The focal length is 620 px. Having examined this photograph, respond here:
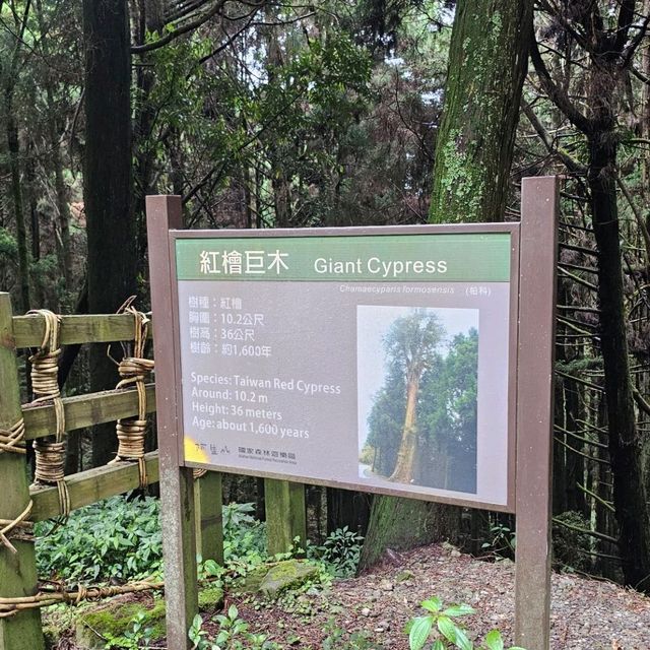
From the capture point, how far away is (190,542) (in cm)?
276

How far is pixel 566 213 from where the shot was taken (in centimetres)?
897

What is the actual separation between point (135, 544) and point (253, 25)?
32.0ft

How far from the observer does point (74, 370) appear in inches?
598

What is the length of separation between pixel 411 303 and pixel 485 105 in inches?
97.8

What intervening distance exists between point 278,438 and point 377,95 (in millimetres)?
8196

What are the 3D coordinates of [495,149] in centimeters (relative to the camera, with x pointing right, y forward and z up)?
(112, 407, 115)

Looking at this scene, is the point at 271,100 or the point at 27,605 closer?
the point at 27,605

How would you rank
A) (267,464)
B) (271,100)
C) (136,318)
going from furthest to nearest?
(271,100), (136,318), (267,464)

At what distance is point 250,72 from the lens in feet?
38.3

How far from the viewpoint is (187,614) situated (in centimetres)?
274

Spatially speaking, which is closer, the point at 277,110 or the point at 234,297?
the point at 234,297

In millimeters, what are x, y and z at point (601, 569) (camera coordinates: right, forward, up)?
(5069, 11367, -4474)

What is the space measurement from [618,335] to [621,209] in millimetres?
3144

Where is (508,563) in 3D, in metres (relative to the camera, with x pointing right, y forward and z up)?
(1.21, 4.10, -1.57)

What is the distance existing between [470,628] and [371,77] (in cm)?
834

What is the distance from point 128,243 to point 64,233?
7283 millimetres

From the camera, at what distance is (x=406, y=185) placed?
10188 mm

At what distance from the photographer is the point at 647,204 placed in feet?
26.4

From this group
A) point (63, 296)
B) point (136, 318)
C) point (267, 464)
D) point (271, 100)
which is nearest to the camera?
point (267, 464)

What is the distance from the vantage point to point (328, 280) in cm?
229

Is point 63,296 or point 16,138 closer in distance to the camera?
point 16,138

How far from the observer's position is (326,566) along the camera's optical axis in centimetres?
421
